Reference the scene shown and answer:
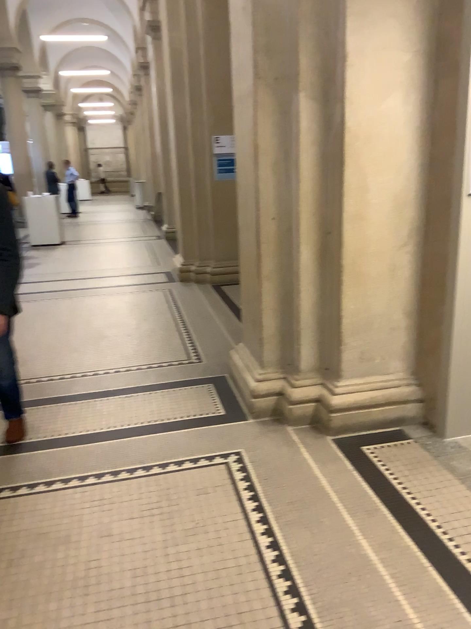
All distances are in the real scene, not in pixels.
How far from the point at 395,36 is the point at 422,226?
94 cm

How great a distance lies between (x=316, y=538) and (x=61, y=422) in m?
1.78

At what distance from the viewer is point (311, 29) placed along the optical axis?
8.46ft

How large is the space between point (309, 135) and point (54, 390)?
2410mm

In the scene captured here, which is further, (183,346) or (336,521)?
(183,346)

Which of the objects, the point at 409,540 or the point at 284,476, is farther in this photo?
the point at 284,476

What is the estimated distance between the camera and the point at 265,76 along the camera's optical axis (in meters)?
2.73

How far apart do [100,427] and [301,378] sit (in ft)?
4.05

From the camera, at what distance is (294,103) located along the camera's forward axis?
2705 mm

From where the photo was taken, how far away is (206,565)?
79.5 inches

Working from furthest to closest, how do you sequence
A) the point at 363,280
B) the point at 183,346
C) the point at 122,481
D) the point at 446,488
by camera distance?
the point at 183,346
the point at 363,280
the point at 122,481
the point at 446,488

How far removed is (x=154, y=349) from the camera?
438 cm

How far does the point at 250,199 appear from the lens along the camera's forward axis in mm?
2938

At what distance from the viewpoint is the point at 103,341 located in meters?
4.59

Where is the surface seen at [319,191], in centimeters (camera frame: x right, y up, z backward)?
(43, 64, -275)

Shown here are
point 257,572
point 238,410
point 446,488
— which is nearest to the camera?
point 257,572

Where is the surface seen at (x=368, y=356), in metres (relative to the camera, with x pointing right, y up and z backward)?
(0.74, -0.25, -2.96)

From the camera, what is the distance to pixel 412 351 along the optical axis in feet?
9.82

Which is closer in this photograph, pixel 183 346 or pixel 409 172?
pixel 409 172

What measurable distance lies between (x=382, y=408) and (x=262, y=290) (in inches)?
37.6

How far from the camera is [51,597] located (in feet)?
6.25

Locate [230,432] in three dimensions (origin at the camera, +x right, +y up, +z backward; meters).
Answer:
(-0.03, -0.69, -3.00)

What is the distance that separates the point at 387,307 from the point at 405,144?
0.85 m
